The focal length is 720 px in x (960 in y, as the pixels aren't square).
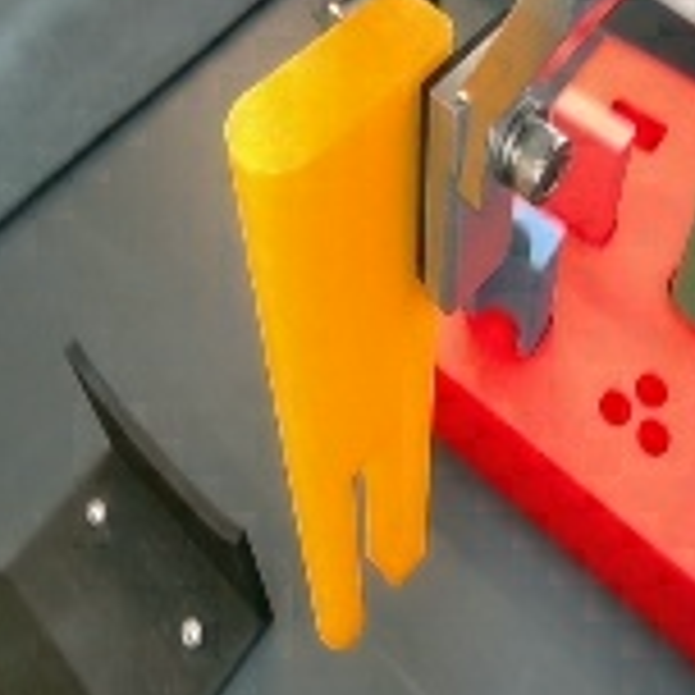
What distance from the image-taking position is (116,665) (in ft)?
1.124

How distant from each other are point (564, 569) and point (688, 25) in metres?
0.326

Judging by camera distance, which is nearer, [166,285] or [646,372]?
[646,372]

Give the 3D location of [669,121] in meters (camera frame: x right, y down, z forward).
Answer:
(0.195, -0.103, 0.420)

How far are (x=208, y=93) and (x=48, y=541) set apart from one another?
27.8 cm

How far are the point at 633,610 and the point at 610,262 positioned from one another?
5.32 inches

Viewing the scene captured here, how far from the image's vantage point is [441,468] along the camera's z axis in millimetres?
384

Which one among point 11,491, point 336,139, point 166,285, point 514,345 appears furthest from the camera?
point 166,285

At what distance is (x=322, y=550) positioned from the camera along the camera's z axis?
187 mm

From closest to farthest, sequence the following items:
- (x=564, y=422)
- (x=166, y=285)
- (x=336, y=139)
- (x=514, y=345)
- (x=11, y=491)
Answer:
(x=336, y=139)
(x=564, y=422)
(x=514, y=345)
(x=11, y=491)
(x=166, y=285)

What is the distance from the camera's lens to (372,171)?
12.3 cm

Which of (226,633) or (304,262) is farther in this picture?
(226,633)

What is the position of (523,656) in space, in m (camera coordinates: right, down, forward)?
(0.084, 0.111, 0.334)

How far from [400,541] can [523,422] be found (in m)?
0.133

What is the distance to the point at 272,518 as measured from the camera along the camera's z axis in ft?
1.242

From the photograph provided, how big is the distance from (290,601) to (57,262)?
24.0 cm

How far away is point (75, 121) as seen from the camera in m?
0.511

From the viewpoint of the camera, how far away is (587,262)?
0.375 meters

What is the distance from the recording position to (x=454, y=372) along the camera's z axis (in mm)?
351

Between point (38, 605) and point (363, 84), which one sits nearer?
point (363, 84)

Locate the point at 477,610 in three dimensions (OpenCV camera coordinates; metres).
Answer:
(0.064, 0.097, 0.346)

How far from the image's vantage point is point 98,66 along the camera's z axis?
520 mm

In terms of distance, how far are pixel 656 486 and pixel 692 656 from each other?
0.066m
